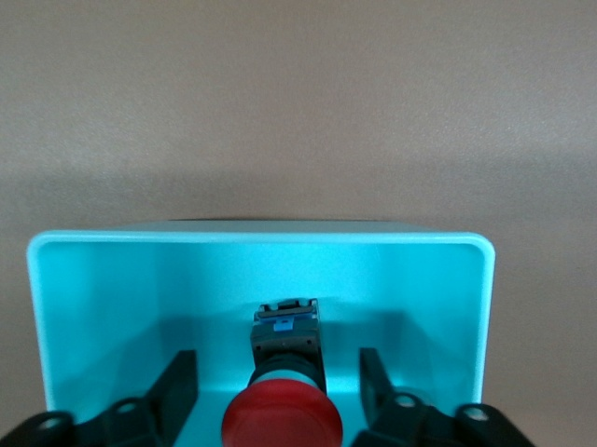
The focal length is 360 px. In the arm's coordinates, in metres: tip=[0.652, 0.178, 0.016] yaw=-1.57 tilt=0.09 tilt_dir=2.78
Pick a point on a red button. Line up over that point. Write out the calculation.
Red button: pixel (278, 412)
Spot straight below the gripper: (283, 339)
Gap right in the image ~ 0.006 m
Gap up in the image ~ 0.017 m (measured parallel to the ground, though from here the point appears below the landing spot)
Image right, in the arm's axes = (cos(yaw), sin(yaw)) = (cos(-1.57), sin(-1.57)) = (0.001, -1.000)
Image up, in the arm's axes = (-sin(yaw), cos(yaw)) = (1.000, 0.001)
Move = gap right * image right + gap up * image up = 0.006 * (0.001, -1.000) + 0.017 * (1.000, 0.001) = (0.017, -0.006) m
New position = tip + move = (0.652, 0.178) + (0.017, -0.006) = (0.669, 0.172) m
Length of the move = sqrt(0.017**2 + (-0.006)**2) = 0.018 m
Already lined up (within 0.02 m)? 0.018 < 0.02, so yes
